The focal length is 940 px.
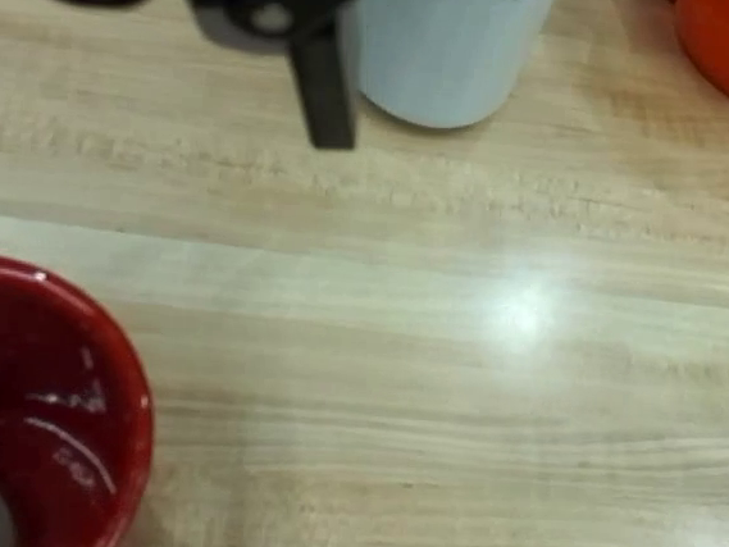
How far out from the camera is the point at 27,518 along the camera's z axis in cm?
23.0

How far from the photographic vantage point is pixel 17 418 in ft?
0.78

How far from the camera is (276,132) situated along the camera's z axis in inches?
12.03

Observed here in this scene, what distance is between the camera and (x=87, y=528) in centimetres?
23.0

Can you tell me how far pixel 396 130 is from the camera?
12.46 inches

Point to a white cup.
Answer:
(446, 53)

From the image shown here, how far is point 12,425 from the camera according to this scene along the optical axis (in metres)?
0.24

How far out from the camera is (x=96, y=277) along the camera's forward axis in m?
0.27
